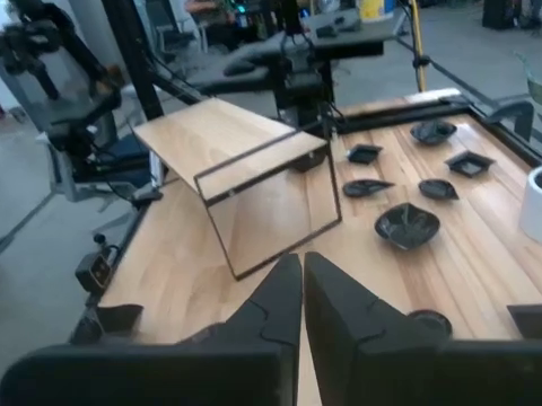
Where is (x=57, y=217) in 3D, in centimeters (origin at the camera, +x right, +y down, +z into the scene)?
(-154.3, 10.2, 261.1)

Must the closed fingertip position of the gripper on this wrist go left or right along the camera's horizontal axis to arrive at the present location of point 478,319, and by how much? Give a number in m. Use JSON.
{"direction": "right", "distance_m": 0.225}

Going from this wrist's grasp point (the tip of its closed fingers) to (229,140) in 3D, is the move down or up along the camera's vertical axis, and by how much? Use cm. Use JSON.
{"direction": "up", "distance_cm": 12.3}

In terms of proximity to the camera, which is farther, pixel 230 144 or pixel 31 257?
pixel 31 257

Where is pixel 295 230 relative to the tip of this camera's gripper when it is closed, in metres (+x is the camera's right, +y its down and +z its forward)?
(0.030, 0.026, 0.499)

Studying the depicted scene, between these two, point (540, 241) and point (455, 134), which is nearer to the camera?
point (540, 241)

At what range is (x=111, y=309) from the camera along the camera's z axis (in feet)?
1.60

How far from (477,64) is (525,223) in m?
3.83

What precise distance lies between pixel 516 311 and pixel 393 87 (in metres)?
3.34

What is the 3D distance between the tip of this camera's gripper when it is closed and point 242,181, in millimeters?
378

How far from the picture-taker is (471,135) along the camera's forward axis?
0.76 meters

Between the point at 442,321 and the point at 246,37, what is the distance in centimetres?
435.1

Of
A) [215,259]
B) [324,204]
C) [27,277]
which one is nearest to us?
[215,259]

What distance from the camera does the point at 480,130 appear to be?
76.8cm

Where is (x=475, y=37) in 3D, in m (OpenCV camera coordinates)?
(2.483, -2.004, 4.427)

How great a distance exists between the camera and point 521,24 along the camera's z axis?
14.249 feet

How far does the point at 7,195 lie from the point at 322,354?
377.0 cm

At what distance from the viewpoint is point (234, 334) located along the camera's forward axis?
6.0 centimetres

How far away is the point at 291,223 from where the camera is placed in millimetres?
625

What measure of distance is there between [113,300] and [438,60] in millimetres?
4338

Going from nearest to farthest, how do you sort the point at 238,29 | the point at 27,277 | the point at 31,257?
1. the point at 27,277
2. the point at 31,257
3. the point at 238,29

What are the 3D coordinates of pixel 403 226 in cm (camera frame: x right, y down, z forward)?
(19.1, 3.3, 52.8)

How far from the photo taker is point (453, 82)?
3.35 m

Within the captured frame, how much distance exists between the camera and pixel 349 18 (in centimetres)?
128.8

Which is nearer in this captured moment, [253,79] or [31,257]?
[253,79]

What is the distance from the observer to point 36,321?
1.75 metres

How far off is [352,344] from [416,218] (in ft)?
1.69
